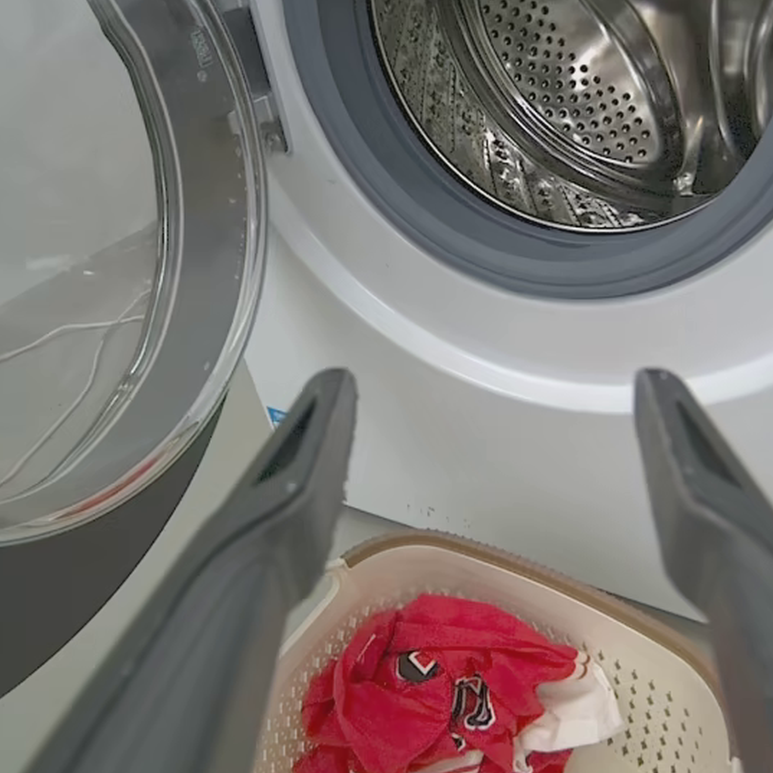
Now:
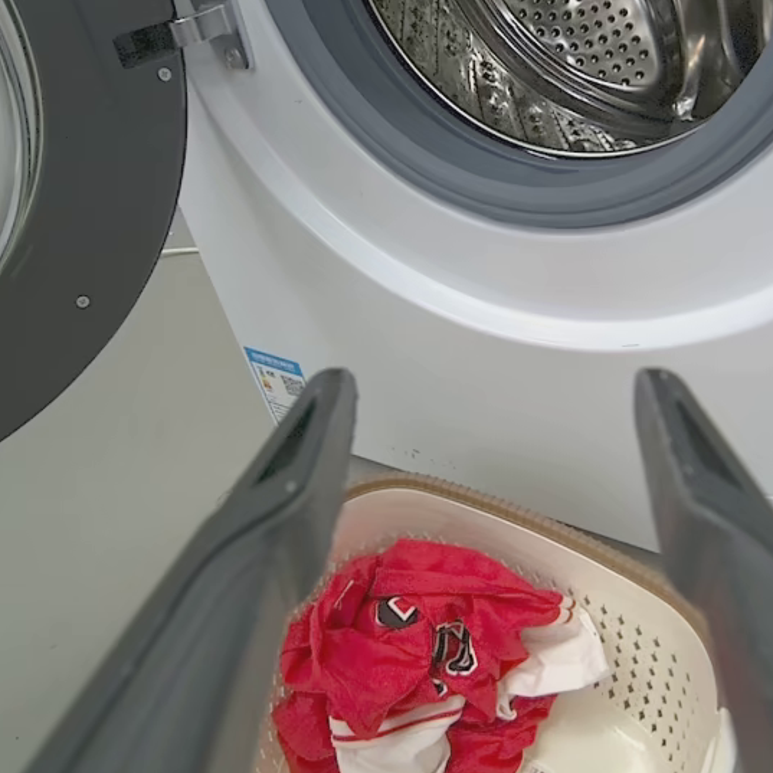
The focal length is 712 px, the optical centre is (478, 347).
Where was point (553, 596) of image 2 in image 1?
[568, 651]
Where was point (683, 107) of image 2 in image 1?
[683, 182]
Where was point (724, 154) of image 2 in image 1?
[727, 233]
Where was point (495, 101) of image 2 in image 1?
[507, 176]
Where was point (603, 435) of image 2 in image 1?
[614, 493]
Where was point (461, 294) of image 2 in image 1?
[479, 359]
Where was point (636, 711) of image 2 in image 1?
[650, 768]
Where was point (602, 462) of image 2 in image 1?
[613, 520]
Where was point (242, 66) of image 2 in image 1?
[281, 150]
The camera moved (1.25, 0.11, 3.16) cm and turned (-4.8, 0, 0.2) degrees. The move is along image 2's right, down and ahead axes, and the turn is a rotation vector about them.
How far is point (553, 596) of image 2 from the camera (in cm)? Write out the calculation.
Match in image 1: (568, 651)
Lens distortion: small
With the camera's turn undone = (568, 651) rotated by (4.8, 0, -0.2) degrees = (566, 582)
Parallax in y = 582 - 596 = -14 px
Pixels from centre = 582 - 347 = 235 px
Depth = (focal length · move down - pixels from centre · move ahead) / parallax = (712 · 0.11 - 235 · 3.16) / (-14) = (78.32 - 742.6) / (-14) = -664.28 / (-14) = 47.4 cm
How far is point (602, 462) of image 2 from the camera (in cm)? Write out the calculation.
Match in image 1: (613, 520)
Lens distortion: small
With the camera's turn undone = (613, 520) rotated by (4.8, 0, -0.2) degrees = (611, 457)
Parallax in x = 611 - 602 = 9 px, too small to triangulate
Estimated depth ≈ 54.1 cm
